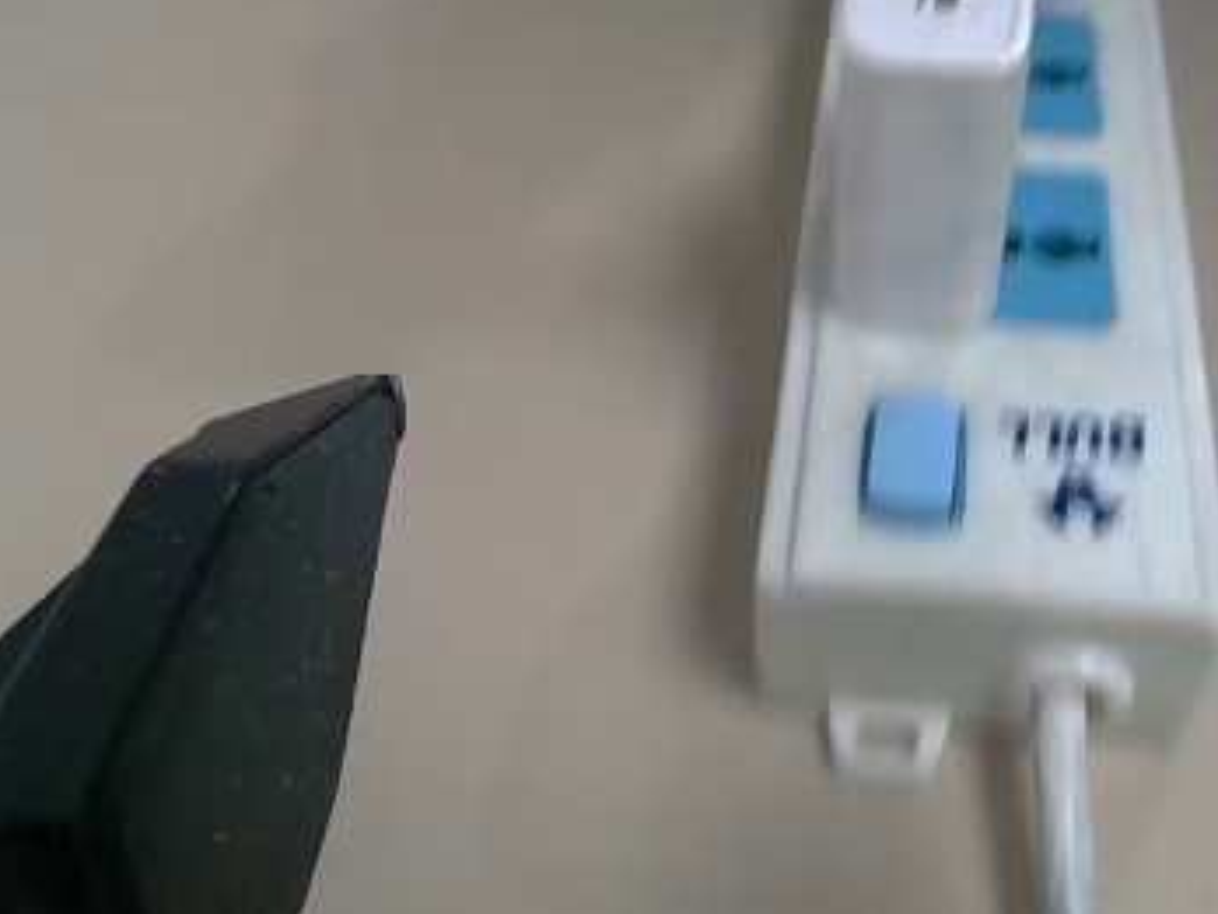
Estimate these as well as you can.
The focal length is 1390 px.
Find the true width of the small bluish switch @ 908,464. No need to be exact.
about 11 millimetres
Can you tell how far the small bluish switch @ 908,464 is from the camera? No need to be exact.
about 154 millimetres
